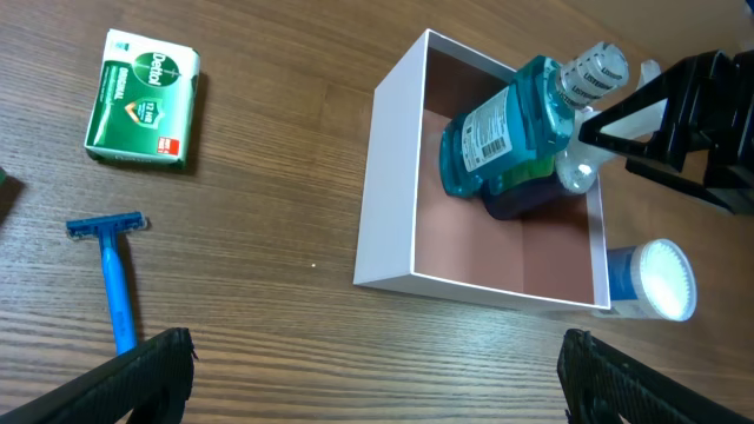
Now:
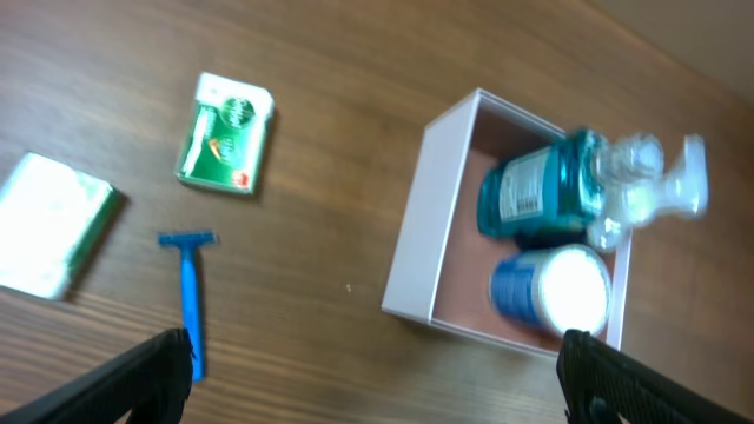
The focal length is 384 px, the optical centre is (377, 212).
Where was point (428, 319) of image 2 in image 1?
[410, 275]
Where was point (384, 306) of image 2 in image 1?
[357, 279]
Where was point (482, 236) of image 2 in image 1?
[449, 196]
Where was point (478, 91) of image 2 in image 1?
[427, 32]
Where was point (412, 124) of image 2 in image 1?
[360, 86]
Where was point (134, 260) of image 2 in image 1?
[37, 258]
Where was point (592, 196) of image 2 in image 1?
[561, 121]
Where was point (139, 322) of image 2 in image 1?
[50, 335]
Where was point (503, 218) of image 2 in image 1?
[470, 169]
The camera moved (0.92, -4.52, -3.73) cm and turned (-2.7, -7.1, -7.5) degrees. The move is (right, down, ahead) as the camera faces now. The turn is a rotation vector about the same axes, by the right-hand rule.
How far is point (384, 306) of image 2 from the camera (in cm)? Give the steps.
Match in image 1: (357, 279)
Lens distortion: small
With the camera's turn undone = (357, 279) rotated by (2.7, 7.1, 7.5) degrees = (397, 260)
Disparity in y = 260 - 306 = -46 px
Pixels from centre = 260 - 212 = 48 px
Depth = (focal length × move down - pixels from centre × move ahead) / disparity = (384 × (-4.52) - 48 × (-3.73)) / (-46) = (-1735.68 - (-179.04)) / (-46) = -1556.64 / (-46) = 33.8 cm
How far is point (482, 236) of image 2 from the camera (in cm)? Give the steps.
Match in image 1: (449, 196)
Lens distortion: small
With the camera's turn undone = (449, 196) rotated by (2.7, 7.1, 7.5) degrees = (503, 190)
Disparity in y = 190 - 236 = -46 px
Pixels from centre = 190 - 212 = -22 px
Depth = (focal length × move down - pixels from centre × move ahead) / disparity = (384 × (-4.52) - (-22) × (-3.73)) / (-46) = (-1735.68 - 82.06) / (-46) = -1817.74 / (-46) = 39.5 cm
